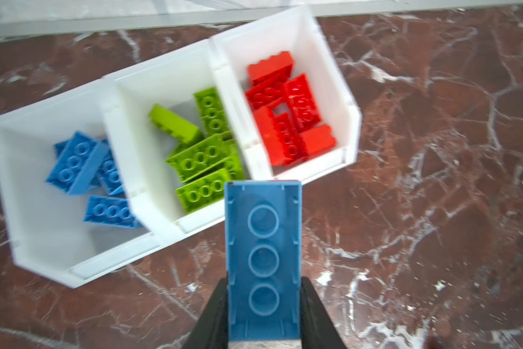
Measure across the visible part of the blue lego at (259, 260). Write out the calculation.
Actual size ~ 3.1 cm
Edge pixels: (226, 260), (301, 260)
Size in pixels = 301 - 226 = 75 px
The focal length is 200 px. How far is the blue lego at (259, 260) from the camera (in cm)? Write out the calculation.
Distance = focal length * actual size / size in pixels = 200 * 3.1 / 75 = 8.3 cm
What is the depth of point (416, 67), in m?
0.318
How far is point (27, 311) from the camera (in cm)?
25.2
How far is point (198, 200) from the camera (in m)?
0.248
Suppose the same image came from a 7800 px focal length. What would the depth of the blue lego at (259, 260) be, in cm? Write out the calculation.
Distance = focal length * actual size / size in pixels = 7800 * 3.1 / 75 = 322.4 cm
